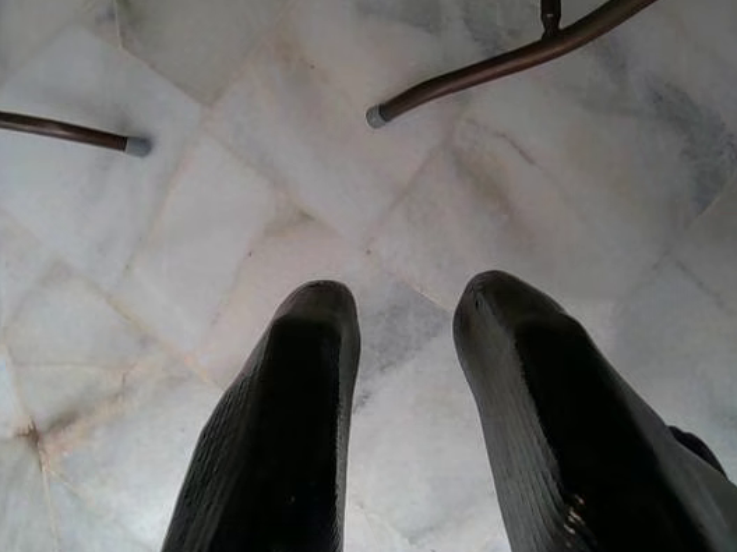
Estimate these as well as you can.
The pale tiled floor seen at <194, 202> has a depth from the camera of 72.5 cm.
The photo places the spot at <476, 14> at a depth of 65.6 cm.
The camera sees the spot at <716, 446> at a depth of 59.4 cm.
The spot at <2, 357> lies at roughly 78.6 cm from the camera.
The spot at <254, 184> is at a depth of 70.7 cm.
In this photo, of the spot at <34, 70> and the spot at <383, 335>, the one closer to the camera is the spot at <383, 335>.
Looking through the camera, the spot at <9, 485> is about 77.3 cm away.
